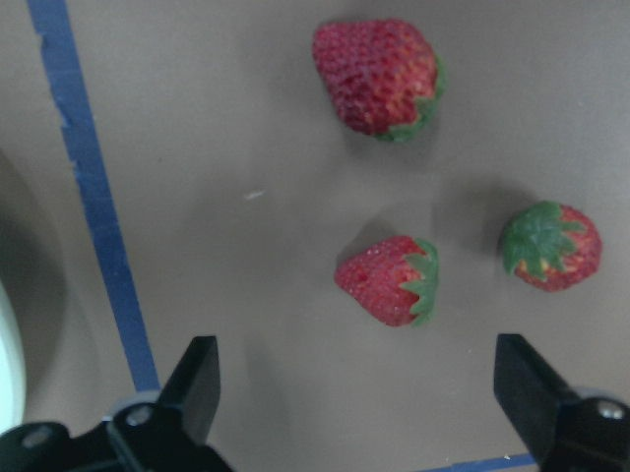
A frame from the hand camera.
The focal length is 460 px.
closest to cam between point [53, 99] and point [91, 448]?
point [91, 448]
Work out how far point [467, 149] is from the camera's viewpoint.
15.8 centimeters
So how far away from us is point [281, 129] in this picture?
14.6 centimeters
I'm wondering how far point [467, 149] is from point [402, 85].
4.9 centimeters
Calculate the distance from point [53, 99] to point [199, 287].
7.5 centimeters
